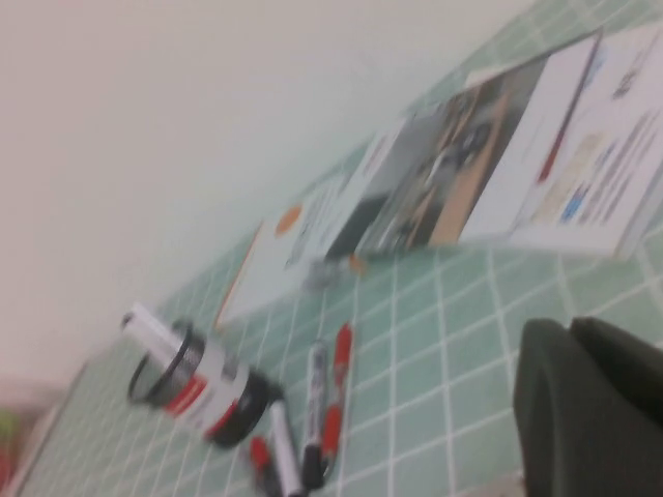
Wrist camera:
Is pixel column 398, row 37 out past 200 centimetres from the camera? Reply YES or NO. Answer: NO
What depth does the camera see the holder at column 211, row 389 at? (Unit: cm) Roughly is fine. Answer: 56 centimetres
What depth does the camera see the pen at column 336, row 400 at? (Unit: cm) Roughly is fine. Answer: 50 centimetres
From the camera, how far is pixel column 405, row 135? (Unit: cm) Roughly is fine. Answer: 69 centimetres
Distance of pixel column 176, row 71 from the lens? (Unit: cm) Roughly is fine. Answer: 82 centimetres
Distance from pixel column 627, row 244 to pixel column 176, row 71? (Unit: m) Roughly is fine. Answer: 0.63 metres
